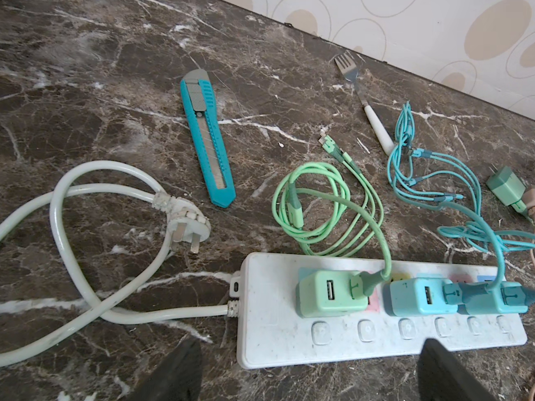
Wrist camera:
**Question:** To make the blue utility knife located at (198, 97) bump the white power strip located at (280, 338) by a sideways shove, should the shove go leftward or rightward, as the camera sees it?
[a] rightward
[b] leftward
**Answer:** a

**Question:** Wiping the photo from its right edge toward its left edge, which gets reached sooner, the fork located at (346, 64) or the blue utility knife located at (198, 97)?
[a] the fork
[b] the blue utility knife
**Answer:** a

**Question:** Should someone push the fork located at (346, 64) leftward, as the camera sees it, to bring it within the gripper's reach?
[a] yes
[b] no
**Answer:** a

